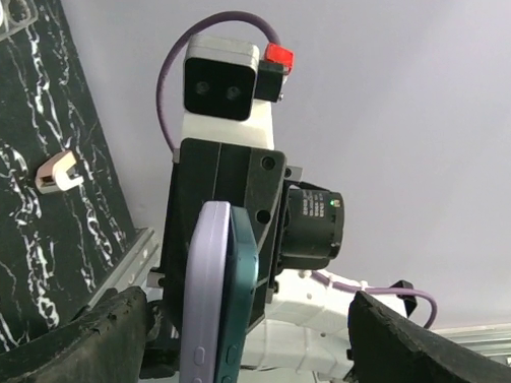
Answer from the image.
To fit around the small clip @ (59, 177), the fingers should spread two inches.
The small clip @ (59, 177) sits twenty inches from the camera.
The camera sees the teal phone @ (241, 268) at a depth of five inches.
